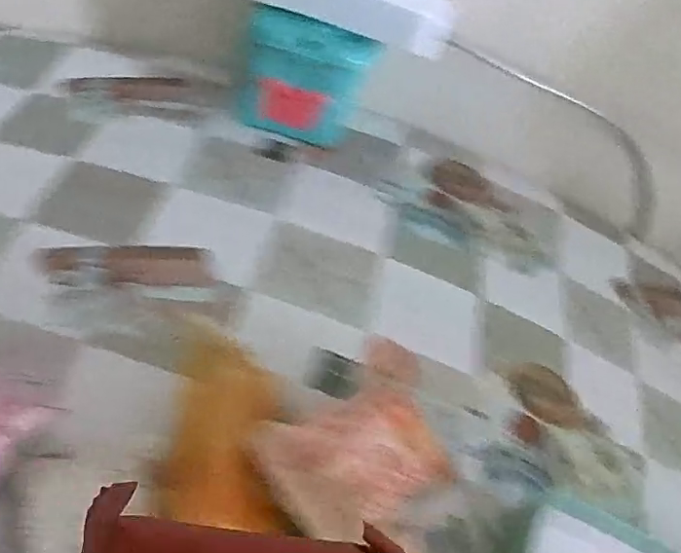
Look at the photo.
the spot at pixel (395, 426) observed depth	24.7 cm
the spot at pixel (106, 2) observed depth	42.1 cm
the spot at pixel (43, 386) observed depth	24.8 cm
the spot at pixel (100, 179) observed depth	34.2 cm
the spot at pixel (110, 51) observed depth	43.2 cm
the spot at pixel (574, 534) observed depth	27.0 cm
